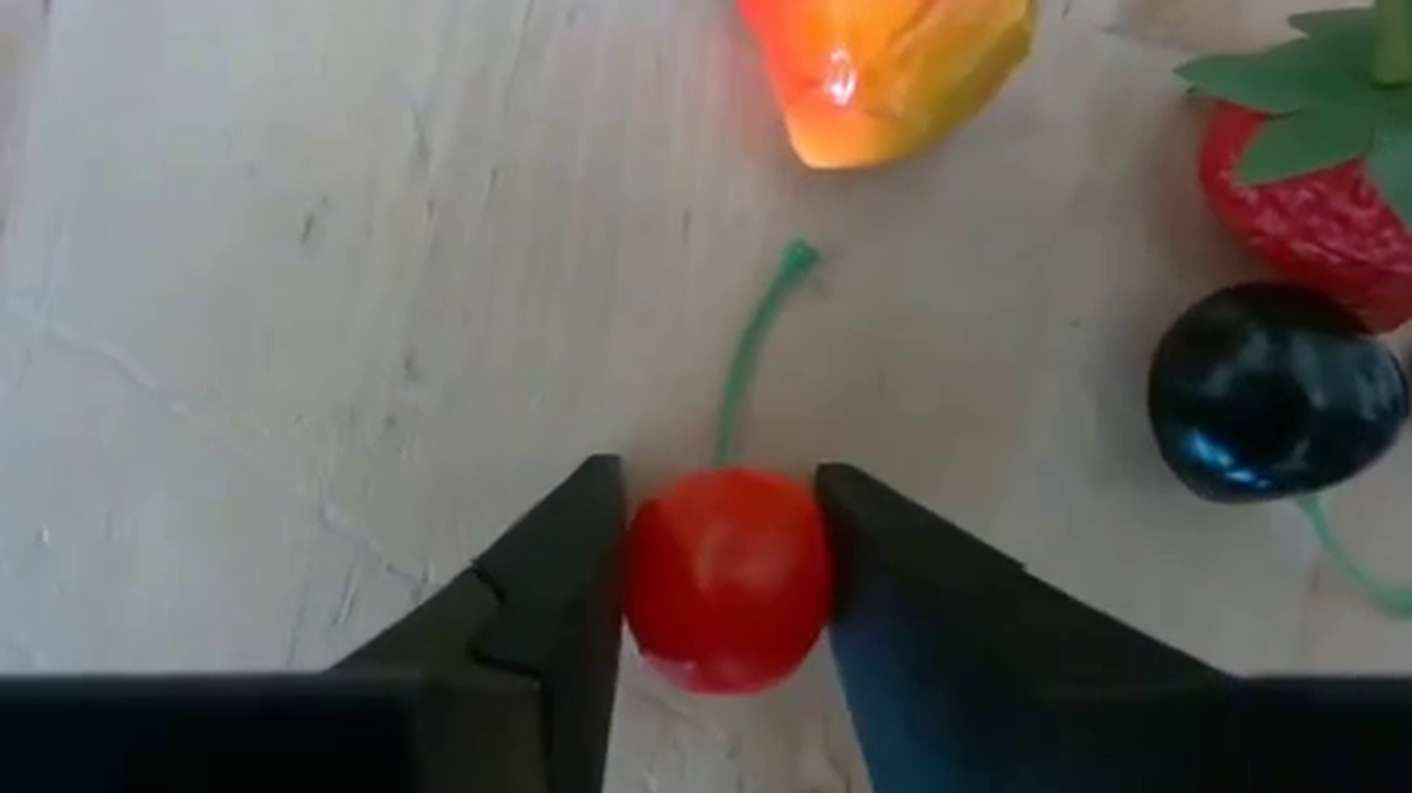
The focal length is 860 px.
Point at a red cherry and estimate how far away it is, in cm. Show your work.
Position in the image: (731, 579)
Opposite edges: (729, 468), (729, 693)
Size in the image = 693 - 468 = 225 px
Real size ≈ 2.4 cm
Depth = focal length * real size / size in the image = 860 * 2.4 / 225 = 9.2 cm
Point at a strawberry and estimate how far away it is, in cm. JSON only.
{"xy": [1352, 208], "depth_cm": 8.6}
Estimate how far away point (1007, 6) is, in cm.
8.3
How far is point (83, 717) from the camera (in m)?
0.035
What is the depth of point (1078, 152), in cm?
10.8
